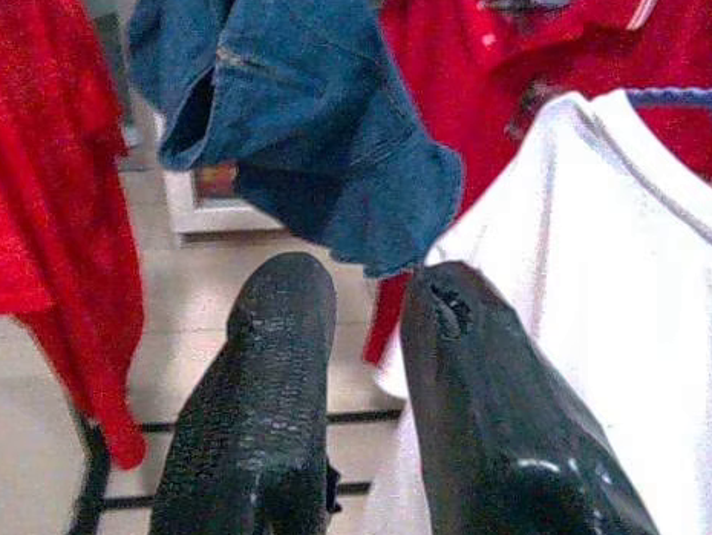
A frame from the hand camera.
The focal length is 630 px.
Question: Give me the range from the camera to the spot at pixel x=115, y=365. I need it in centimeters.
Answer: 78.8 centimeters

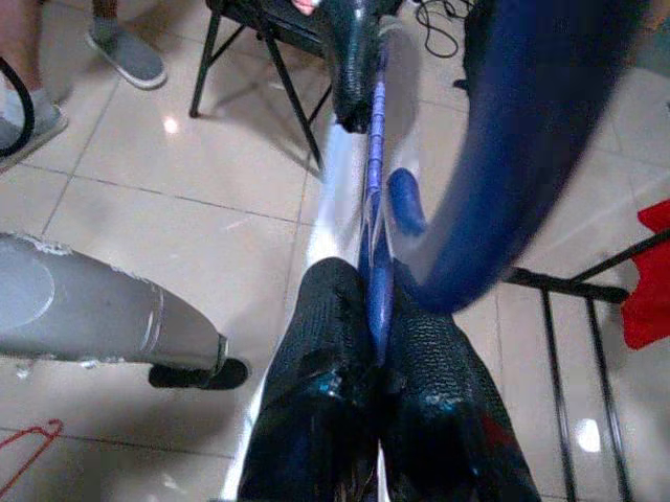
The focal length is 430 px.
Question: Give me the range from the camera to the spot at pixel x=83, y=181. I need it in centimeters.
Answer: 100.9 centimeters

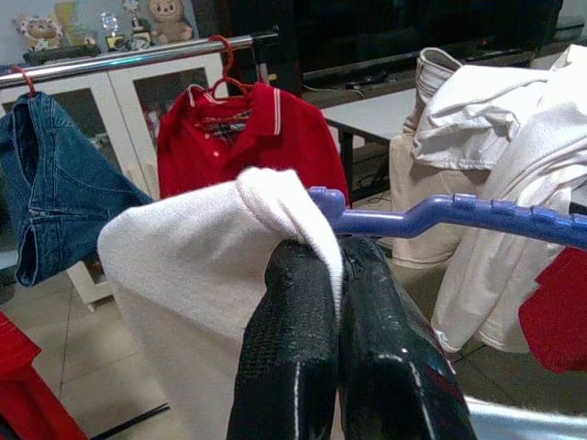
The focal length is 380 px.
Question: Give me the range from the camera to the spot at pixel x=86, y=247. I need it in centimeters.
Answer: 58.0 centimeters

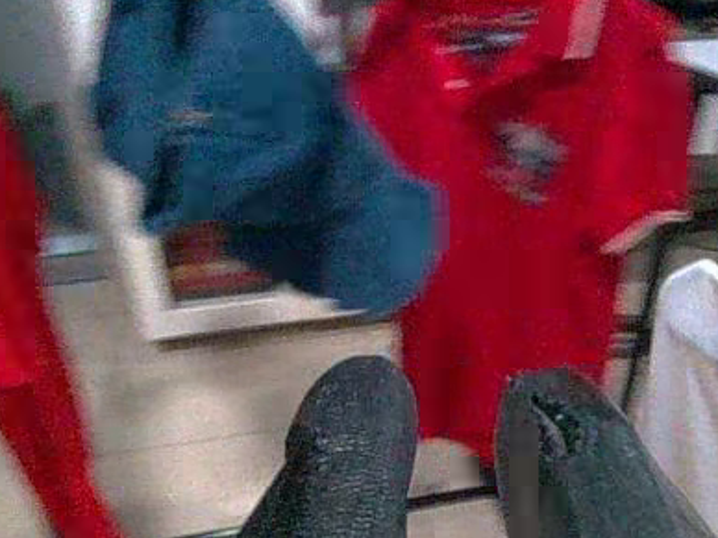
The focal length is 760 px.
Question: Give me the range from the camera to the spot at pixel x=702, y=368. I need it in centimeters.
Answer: 33.6 centimeters

